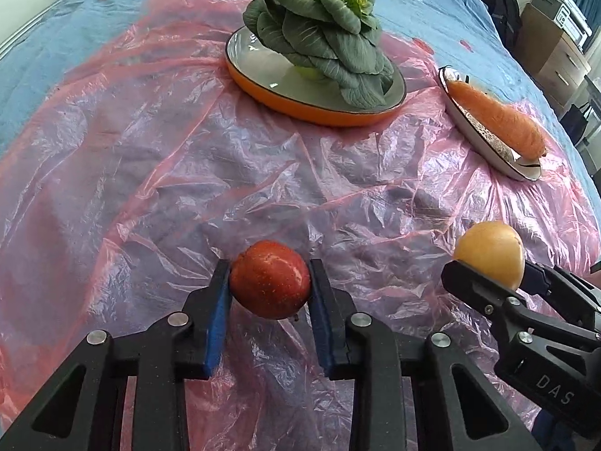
<question>Judging by the image, how wide do you think the red pomegranate is (cm)?</question>
<answer>3cm</answer>
<question>Which of the two, the orange oval dish or the pink plastic sheet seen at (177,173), is further from the camera?
Options: the orange oval dish | the pink plastic sheet</question>
<answer>the orange oval dish</answer>
<question>depth check: the green leafy vegetable vs the yellow fruit, which is farther
Options: the yellow fruit | the green leafy vegetable</question>
<answer>the green leafy vegetable</answer>
